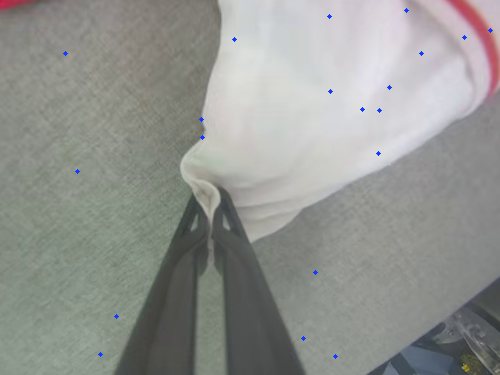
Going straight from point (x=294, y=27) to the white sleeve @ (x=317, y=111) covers 3.1 centimeters.
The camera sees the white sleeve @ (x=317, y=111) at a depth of 9.8 centimeters.
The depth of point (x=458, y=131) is 11.9 centimeters.
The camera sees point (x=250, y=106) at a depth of 9.4 centimeters.
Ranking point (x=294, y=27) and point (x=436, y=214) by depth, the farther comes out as point (x=436, y=214).
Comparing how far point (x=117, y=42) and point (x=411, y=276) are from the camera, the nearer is point (x=117, y=42).
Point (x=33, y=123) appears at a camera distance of 8.7 centimeters.
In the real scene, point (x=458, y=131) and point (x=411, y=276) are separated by 7.2 centimeters, point to point.
